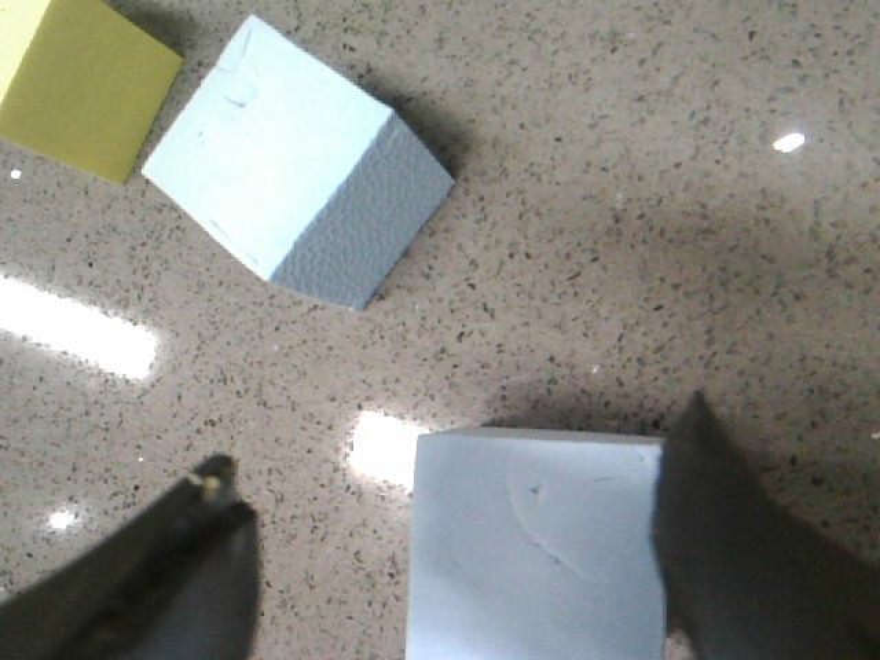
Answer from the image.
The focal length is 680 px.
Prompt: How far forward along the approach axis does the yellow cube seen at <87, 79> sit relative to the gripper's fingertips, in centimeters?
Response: approx. 16.9 centimetres

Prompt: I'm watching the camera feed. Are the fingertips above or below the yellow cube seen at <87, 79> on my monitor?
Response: below

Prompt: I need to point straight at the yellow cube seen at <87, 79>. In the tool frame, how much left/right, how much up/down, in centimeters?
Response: 13.3 centimetres left / 6.4 centimetres up

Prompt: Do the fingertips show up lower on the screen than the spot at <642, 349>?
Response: yes

